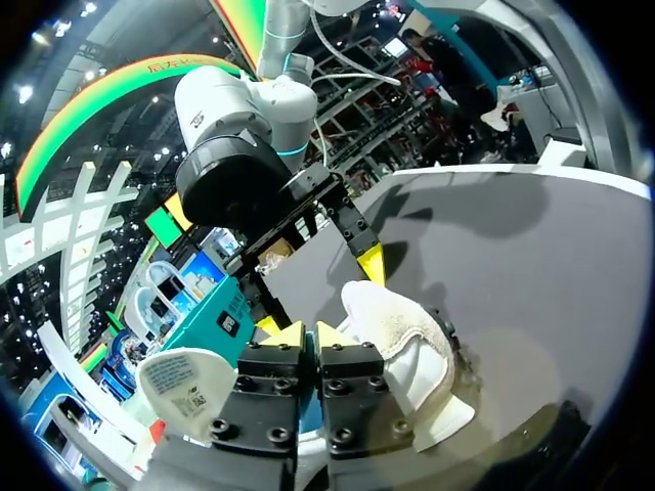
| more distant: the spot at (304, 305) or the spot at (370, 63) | The spot at (370, 63). |
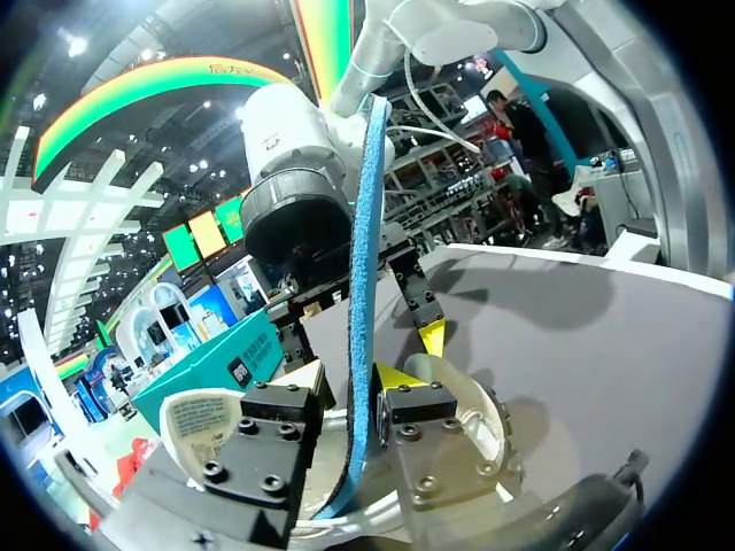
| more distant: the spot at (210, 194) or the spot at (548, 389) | The spot at (210, 194). |
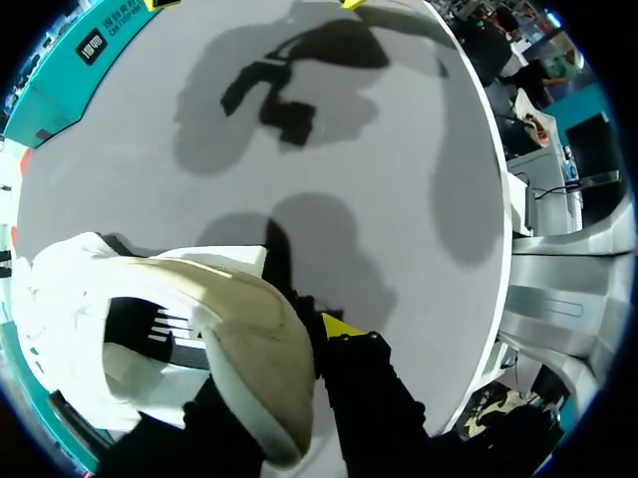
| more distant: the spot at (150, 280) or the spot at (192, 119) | The spot at (192, 119). |
